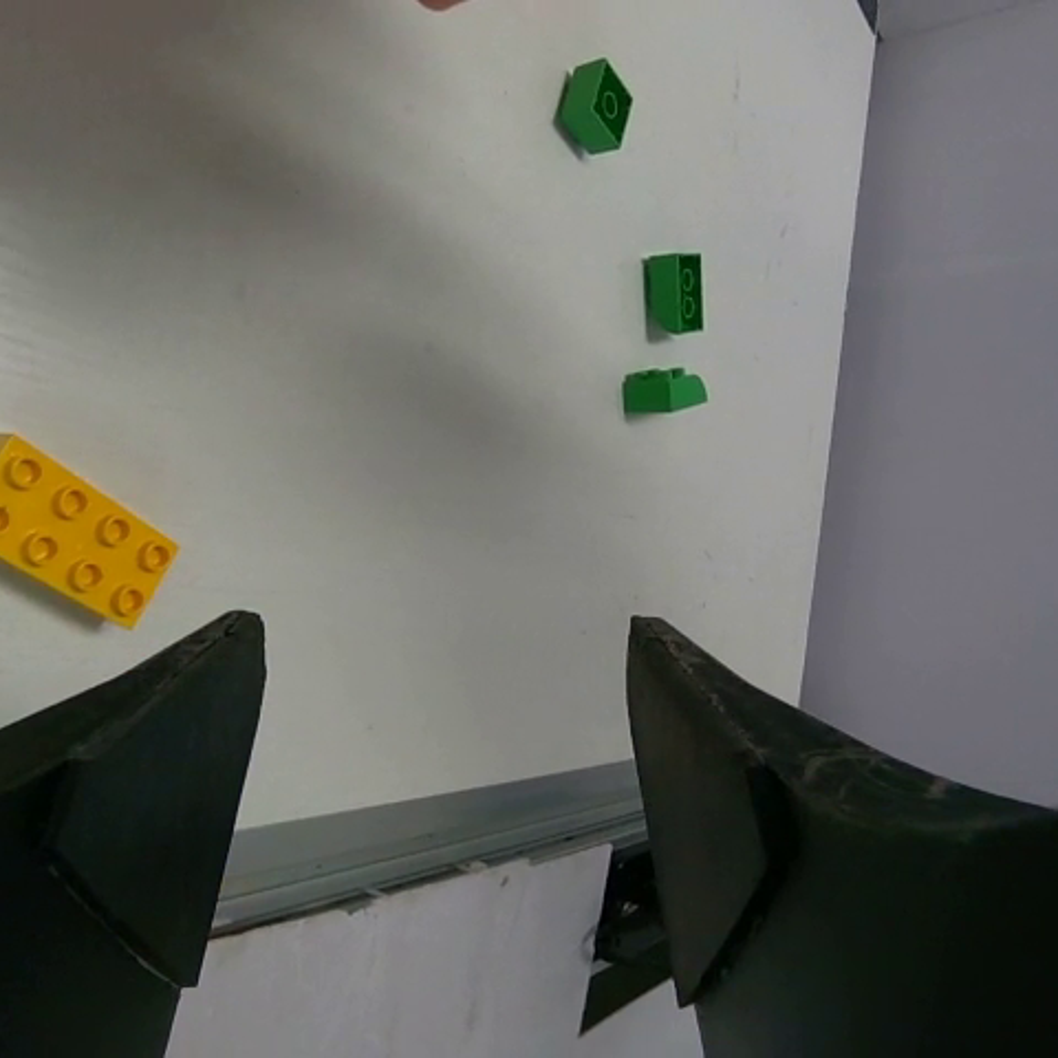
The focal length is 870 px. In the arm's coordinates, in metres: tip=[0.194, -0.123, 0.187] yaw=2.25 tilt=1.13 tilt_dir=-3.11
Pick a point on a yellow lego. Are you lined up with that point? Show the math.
Yellow lego: at (12, 501)
Where the gripper would land if lowered vertically: (23, 568)
Offset right in the picture ~ -0.003 m
Offset up in the picture ~ 0.019 m
Picture right, in the arm's axes = (cos(yaw), sin(yaw)) = (cos(2.25), sin(2.25)) = (-0.628, 0.778)
Picture up, in the arm's axes = (-sin(yaw), cos(yaw)) = (-0.778, -0.628)
Move = offset right * picture right + offset up * picture up = -0.003 * (-0.628, 0.778) + 0.019 * (-0.778, -0.628) = (-0.013, -0.014) m
Target = tip + move = (0.194, -0.123) + (-0.013, -0.014) = (0.181, -0.137) m
Length of the move = sqrt((-0.013)**2 + (-0.014)**2) = 0.019 m
Lined up (within 0.02 m)? 0.019 < 0.02, so yes
